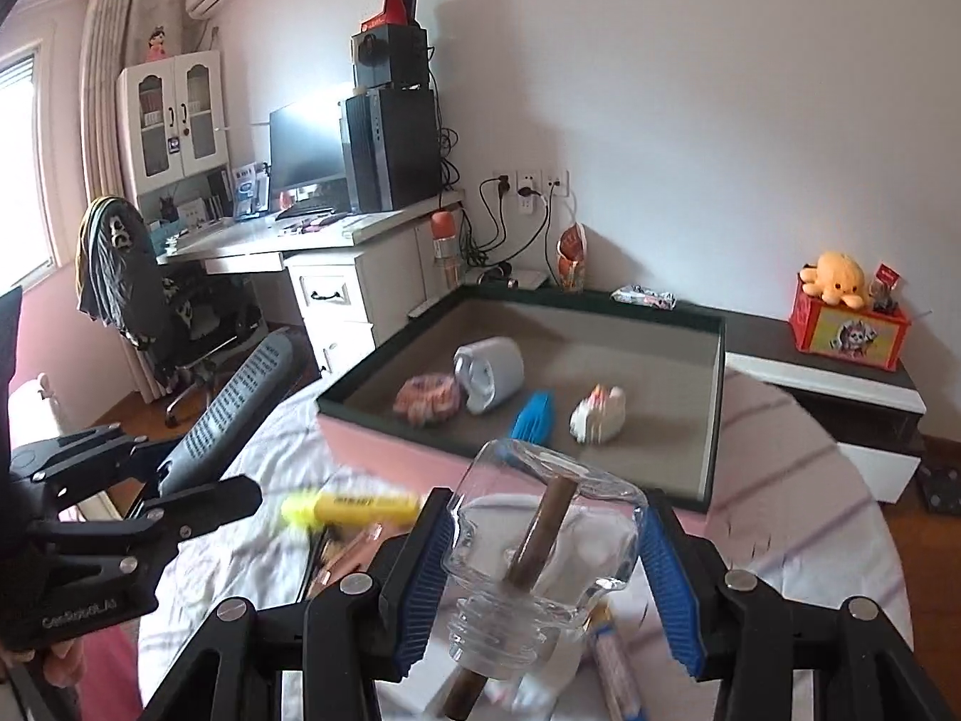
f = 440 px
the white cup seen at <490, 366> grip opening: 2 inches
distance from camera to the white cup seen at <490, 366>: 14 inches
which nearer the yellow plush toy seen at <835, 280> vs the yellow highlighter seen at <312, 507>: the yellow highlighter
true distance the yellow plush toy seen at <835, 280> to the yellow highlighter seen at <312, 507>: 47 inches
